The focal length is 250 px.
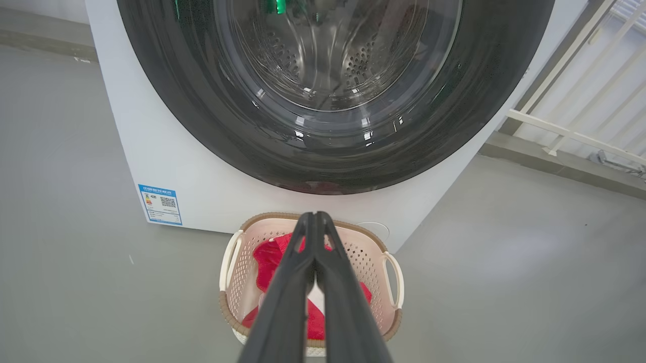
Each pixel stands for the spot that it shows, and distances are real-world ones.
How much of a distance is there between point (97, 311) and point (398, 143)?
574 millimetres

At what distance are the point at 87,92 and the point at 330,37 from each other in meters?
0.882

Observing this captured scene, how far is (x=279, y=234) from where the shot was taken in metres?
0.498

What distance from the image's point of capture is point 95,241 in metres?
0.488

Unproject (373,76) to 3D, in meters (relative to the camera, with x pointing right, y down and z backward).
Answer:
(0.081, -0.152, -0.377)

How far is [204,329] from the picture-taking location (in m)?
0.419

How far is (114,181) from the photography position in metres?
0.611

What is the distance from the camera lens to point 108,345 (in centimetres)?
36.7

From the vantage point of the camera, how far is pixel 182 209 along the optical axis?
1.672 ft

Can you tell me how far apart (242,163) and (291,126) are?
9.9 cm

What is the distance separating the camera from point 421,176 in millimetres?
459

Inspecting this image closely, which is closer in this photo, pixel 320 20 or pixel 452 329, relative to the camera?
pixel 320 20

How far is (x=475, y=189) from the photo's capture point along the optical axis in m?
1.053

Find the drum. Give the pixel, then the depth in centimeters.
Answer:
[327,56], 36.4 centimeters

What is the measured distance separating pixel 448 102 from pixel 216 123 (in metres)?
0.333

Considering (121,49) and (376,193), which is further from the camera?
(376,193)

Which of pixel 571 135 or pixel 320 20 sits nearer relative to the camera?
pixel 320 20

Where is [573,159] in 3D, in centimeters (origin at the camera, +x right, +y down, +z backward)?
(148.2, -9.1, -137.4)
